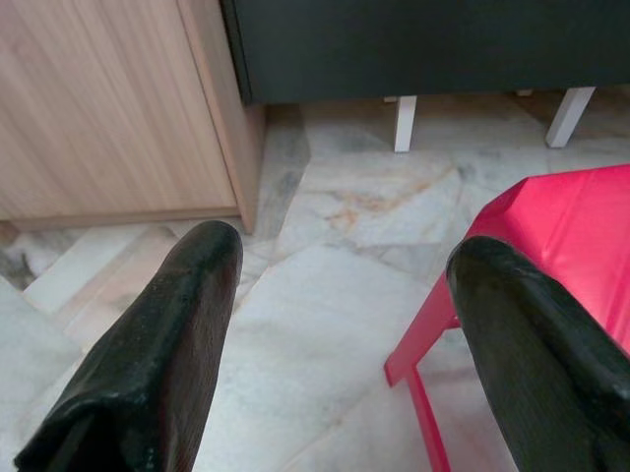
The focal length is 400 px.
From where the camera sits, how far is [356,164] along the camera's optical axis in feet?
3.375

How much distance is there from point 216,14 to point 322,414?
2.241 ft

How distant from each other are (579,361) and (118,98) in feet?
2.340

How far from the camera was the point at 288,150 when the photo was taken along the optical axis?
1.079m

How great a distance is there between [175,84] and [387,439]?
2.090 feet

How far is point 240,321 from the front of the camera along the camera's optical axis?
2.476 ft

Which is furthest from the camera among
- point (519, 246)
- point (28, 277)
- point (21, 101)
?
point (28, 277)

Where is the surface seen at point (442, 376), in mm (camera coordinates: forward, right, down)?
(669, 211, 234)

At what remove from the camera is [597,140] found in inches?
40.70

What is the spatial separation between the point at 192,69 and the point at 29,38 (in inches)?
8.83

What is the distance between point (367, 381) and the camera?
668 mm

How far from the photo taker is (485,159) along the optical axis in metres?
1.012

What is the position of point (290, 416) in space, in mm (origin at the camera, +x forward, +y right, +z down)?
(639, -42, 288)

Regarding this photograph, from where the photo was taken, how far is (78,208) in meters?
0.818

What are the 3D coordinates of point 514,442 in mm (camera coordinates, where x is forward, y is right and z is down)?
(77, 39, 40)

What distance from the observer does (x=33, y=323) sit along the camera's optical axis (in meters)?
0.777

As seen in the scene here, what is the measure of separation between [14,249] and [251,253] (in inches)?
21.69

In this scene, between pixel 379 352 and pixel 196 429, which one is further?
pixel 379 352

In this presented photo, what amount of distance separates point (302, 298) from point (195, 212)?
0.295 m

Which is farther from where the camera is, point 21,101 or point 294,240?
point 294,240

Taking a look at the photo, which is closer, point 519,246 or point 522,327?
point 522,327

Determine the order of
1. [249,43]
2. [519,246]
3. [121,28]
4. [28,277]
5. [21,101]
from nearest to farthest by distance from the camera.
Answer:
[519,246] < [121,28] < [21,101] < [249,43] < [28,277]

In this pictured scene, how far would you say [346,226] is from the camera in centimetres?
89.3
